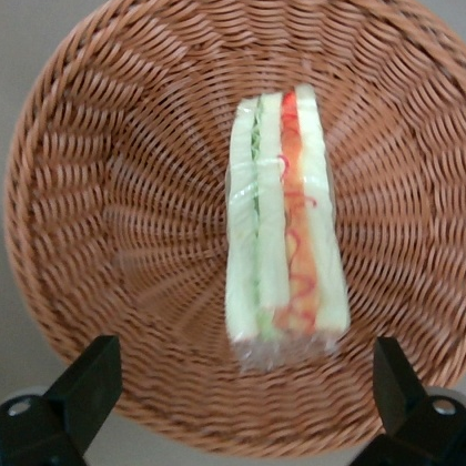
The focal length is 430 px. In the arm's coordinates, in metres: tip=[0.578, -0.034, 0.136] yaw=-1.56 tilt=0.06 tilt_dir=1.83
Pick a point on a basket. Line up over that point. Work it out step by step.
Basket: pixel (115, 180)
Where the gripper would land: (252, 336)
Offset right in the picture ≈ -0.102 m
Offset up in the picture ≈ 0.048 m
Picture right, in the arm's axes = (cos(yaw), sin(yaw)) = (cos(-1.56), sin(-1.56)) = (0.011, -1.000)
Picture up, in the arm's axes = (-sin(yaw), cos(yaw)) = (1.000, 0.011)
Move = offset right · picture right + offset up · picture up = -0.102 · (0.011, -1.000) + 0.048 · (1.000, 0.011) = (0.047, 0.103) m
Target = tip + move = (0.578, -0.034) + (0.047, 0.103) = (0.625, 0.069) m
Distance to move = √(0.047² + 0.103²) = 0.113 m
Lined up before moving (within 0.02 m)? 0.113 ≥ 0.02, so no
